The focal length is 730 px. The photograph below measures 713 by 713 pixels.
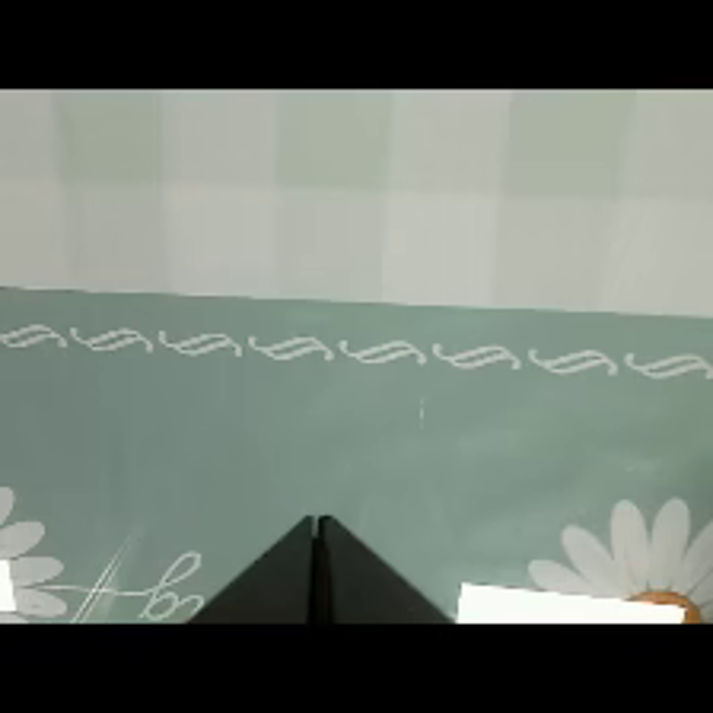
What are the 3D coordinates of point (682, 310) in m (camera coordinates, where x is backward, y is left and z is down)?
(-0.278, -0.142, -0.033)

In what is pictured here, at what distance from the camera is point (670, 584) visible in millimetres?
317

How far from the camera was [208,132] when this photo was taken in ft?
0.893

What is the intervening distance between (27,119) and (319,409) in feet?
0.522

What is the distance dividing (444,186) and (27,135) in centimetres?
15.9

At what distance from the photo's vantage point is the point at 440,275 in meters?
0.282

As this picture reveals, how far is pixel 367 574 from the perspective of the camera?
0.153m

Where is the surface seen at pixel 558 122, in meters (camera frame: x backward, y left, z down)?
(-0.259, -0.088, -0.097)

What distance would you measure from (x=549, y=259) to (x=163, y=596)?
22.8 centimetres

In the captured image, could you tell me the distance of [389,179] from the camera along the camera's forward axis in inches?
10.70

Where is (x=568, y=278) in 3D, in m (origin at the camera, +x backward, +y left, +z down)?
(-0.278, -0.098, -0.045)

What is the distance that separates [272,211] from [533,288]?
0.343 feet

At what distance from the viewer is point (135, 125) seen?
27.4cm

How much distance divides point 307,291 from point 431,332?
5.2 cm

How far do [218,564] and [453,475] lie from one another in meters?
0.116

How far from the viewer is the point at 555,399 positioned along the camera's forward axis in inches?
11.62

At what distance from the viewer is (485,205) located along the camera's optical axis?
0.272m

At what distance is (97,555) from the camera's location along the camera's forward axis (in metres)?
0.341
